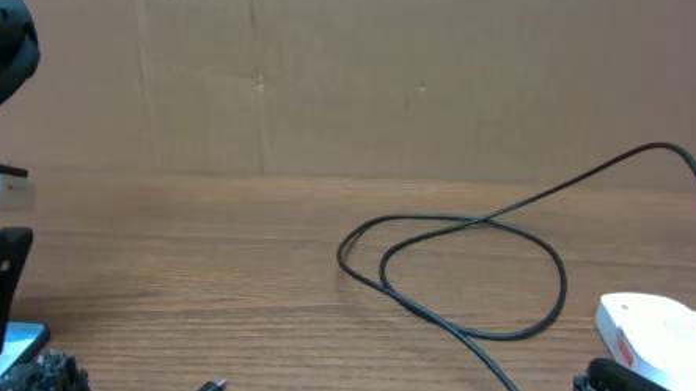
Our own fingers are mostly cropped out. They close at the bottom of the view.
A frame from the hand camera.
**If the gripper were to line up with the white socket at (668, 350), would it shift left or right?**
right

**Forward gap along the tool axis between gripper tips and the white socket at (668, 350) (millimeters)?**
159 mm

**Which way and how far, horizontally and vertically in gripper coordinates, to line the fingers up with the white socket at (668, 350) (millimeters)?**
193 mm to the right, 132 mm down

